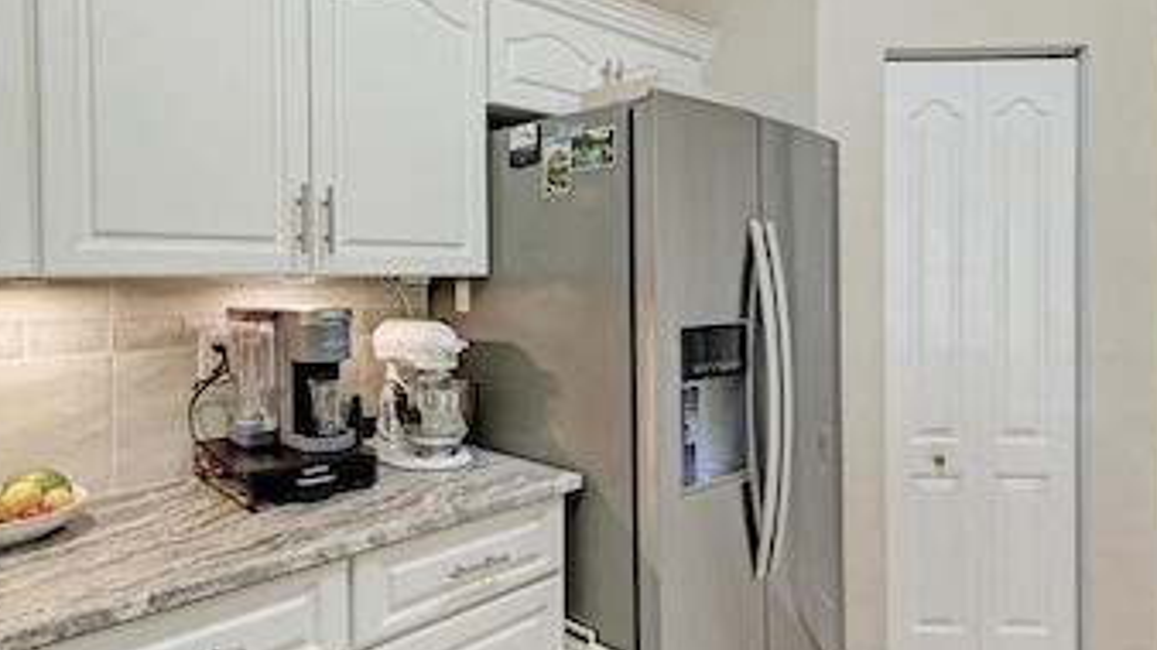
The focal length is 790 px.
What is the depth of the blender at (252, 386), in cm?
183.7
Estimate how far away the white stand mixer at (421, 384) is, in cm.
195.4
